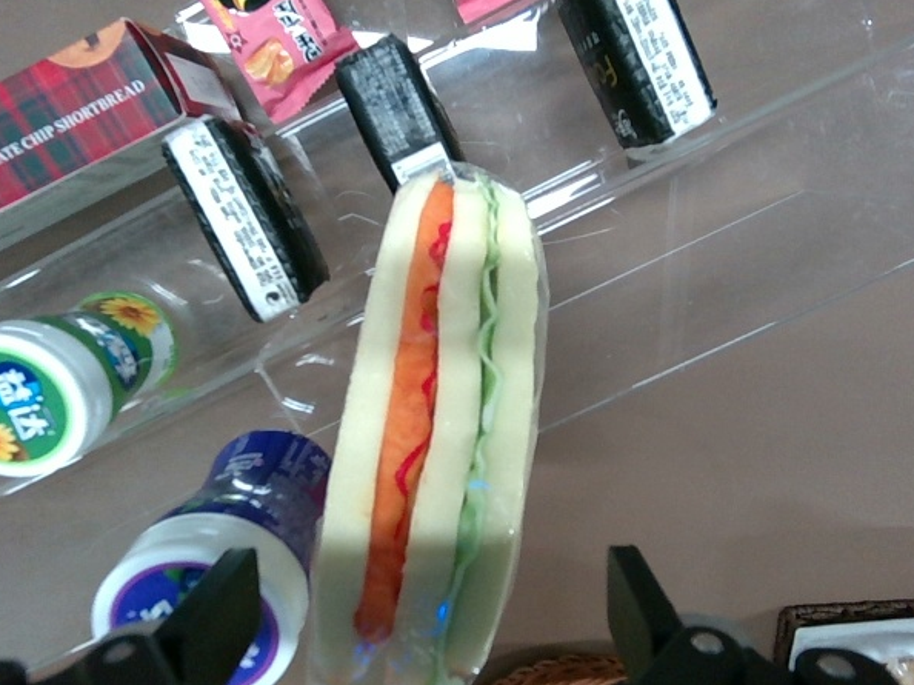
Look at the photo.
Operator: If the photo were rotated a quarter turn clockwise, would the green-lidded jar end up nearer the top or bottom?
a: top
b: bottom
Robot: a
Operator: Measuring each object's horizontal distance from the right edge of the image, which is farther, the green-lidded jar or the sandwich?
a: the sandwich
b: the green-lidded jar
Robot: b
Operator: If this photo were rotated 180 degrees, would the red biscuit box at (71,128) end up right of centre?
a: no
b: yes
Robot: b
